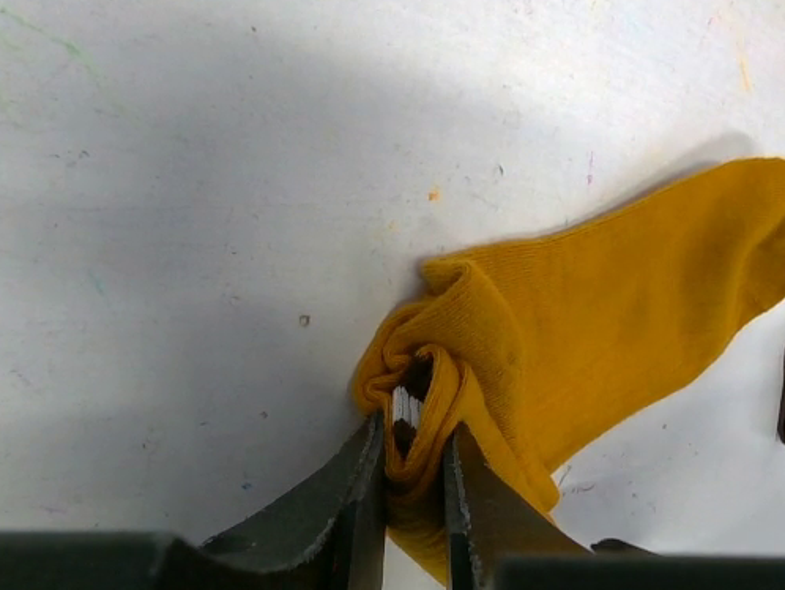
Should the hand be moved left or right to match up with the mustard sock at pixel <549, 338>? right
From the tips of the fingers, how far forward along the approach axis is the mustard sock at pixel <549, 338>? about 41 mm
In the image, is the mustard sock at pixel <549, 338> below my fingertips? no
